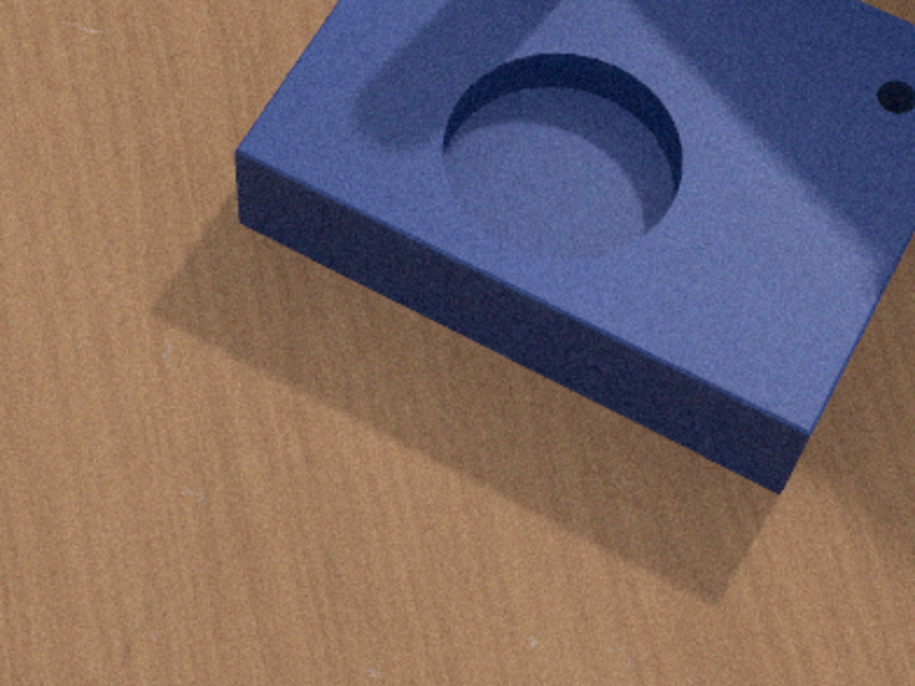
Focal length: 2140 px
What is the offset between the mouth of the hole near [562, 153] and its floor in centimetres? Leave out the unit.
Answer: 1.0
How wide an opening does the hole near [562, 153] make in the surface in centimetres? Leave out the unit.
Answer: 3.7
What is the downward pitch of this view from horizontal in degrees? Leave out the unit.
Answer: 63
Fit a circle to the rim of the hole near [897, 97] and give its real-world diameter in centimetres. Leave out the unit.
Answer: 0.6
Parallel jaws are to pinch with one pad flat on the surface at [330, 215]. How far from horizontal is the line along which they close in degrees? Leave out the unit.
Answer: 0
